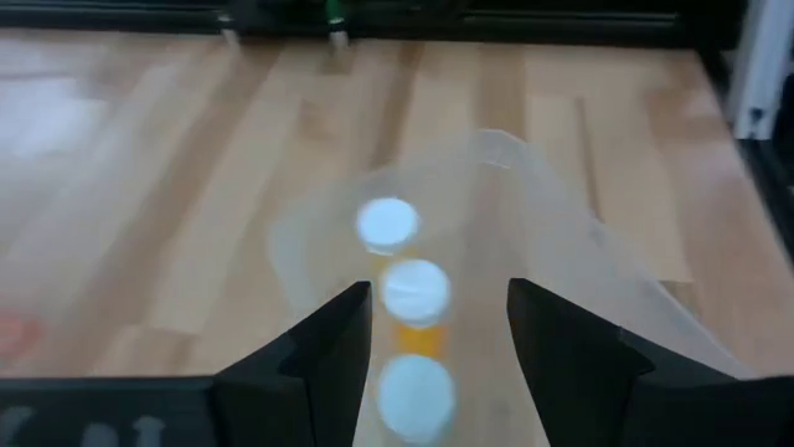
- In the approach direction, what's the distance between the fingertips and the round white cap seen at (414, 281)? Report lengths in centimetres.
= 4.2
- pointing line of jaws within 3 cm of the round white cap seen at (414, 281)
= Yes
